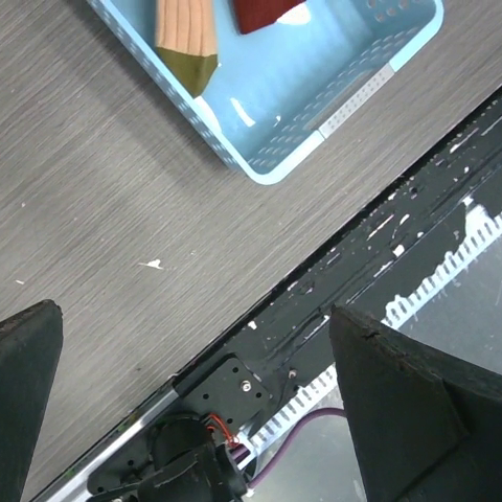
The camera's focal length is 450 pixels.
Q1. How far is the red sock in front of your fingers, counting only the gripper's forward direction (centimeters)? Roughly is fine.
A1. 33 centimeters

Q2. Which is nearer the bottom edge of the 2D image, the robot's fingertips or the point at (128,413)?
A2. The point at (128,413)

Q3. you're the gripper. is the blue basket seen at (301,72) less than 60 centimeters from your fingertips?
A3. Yes

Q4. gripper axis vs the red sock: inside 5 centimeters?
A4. No

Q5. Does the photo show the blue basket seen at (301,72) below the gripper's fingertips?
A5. No

